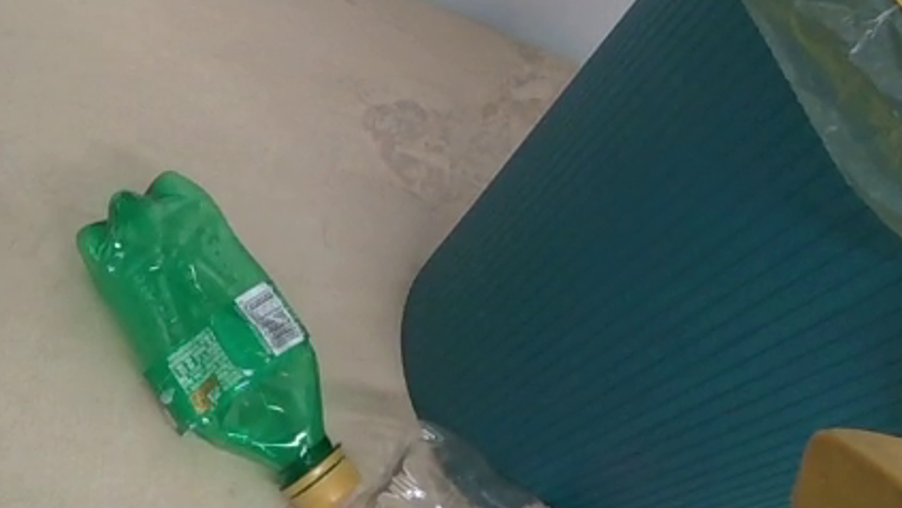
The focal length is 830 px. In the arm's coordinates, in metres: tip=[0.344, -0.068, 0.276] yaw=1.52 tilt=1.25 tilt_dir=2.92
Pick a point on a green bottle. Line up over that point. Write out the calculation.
Green bottle: pixel (220, 346)
Spot straight below the gripper: below the picture
Offset right in the picture: about 0.043 m
Offset up in the picture: about 0.147 m
Picture right, in the arm's axes = (cos(yaw), sin(yaw)) = (cos(1.52), sin(1.52)) = (0.051, 0.999)
Picture up, in the arm's axes = (-sin(yaw), cos(yaw)) = (-0.999, 0.051)
Move = offset right * picture right + offset up * picture up = 0.043 * (0.051, 0.999) + 0.147 * (-0.999, 0.051) = (-0.145, 0.050) m
Goal = tip + move = (0.344, -0.068) + (-0.145, 0.050) = (0.199, -0.018) m
Length of the move = sqrt((-0.145)^2 + 0.050^2) = 0.153 m
Already lined up (within 0.02 m)? 0.153 >= 0.02, so no
